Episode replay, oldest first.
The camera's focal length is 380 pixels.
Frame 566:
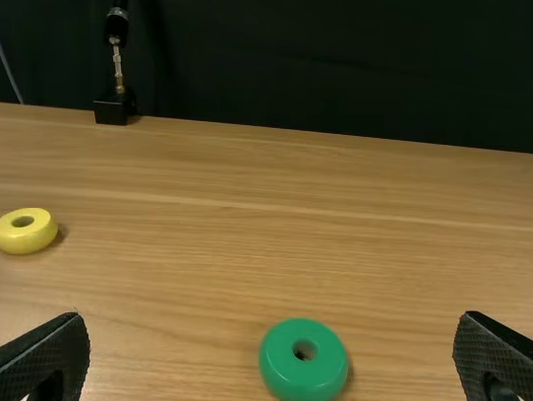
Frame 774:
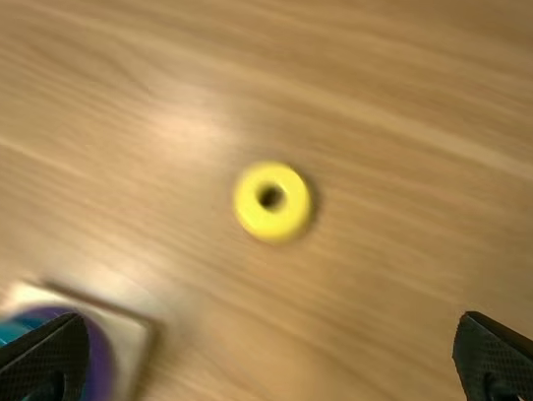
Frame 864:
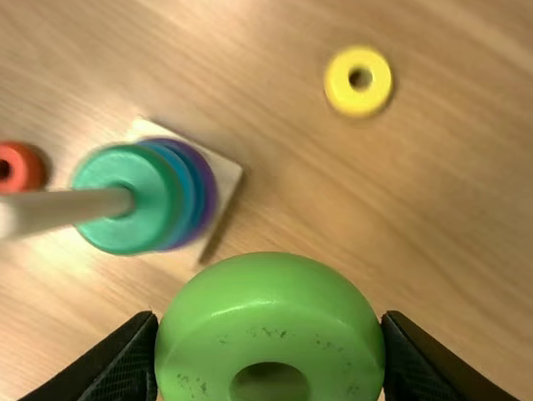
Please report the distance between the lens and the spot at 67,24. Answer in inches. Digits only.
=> 11.2
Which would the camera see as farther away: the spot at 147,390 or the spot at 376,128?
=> spot at 376,128
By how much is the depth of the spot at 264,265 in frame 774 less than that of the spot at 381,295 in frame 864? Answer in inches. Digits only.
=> 2.2
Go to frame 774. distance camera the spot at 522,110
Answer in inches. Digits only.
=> 10.1
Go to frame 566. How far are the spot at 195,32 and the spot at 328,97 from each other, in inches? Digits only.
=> 10.0
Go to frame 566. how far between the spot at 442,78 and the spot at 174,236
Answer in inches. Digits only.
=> 20.8
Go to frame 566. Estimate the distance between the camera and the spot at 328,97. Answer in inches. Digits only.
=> 26.4
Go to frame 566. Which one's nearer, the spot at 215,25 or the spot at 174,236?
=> spot at 174,236
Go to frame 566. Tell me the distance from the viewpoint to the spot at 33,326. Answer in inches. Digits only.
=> 10.5
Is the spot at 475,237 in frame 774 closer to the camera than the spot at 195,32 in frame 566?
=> Yes.
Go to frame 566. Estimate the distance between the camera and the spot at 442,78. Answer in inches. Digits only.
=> 24.9
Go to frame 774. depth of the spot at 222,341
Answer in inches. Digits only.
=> 9.1
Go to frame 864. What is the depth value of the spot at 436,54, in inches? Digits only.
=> 11.0
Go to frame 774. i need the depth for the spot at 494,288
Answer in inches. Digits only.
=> 9.1
